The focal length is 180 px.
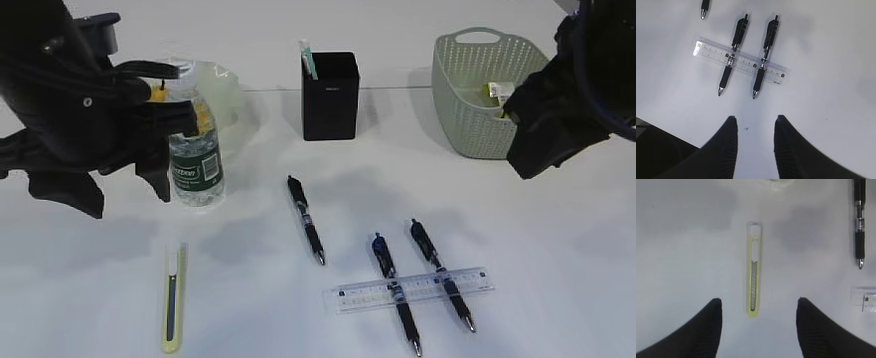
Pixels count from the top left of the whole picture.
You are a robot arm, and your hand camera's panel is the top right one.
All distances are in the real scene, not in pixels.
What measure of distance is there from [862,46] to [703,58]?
10.60 inches

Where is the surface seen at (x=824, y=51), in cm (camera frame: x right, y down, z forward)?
(11.4, -5.3, 31.2)

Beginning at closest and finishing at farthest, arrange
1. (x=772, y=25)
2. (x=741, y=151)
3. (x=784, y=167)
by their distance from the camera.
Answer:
(x=784, y=167) → (x=772, y=25) → (x=741, y=151)

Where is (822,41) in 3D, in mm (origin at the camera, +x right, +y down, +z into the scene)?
(110, -69, 311)

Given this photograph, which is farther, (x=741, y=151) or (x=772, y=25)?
(x=741, y=151)

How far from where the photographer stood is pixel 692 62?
1.068ft

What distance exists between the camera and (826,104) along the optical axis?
0.319m

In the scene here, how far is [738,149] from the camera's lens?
13.17 inches

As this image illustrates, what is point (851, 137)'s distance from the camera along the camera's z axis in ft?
1.051

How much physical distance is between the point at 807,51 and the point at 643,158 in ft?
1.173

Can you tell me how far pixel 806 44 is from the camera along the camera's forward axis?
31.3 centimetres

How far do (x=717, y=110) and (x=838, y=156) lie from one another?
22.7cm

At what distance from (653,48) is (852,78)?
0.348 meters

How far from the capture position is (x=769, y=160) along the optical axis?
13.11 inches

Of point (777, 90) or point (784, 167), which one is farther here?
point (777, 90)

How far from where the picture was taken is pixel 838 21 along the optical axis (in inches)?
12.08

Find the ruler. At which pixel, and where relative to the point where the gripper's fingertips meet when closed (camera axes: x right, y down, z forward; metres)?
(740,60), offset (-0.026, -0.063, 0.191)

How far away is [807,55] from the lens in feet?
1.031
